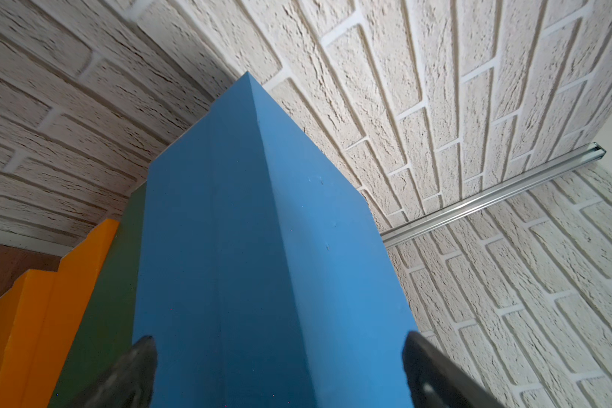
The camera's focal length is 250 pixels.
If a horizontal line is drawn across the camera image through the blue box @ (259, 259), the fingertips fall below it.
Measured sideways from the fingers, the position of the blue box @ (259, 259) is 0.011 m left.
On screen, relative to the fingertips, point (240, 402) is lower.
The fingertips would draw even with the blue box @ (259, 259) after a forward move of 0.029 m.
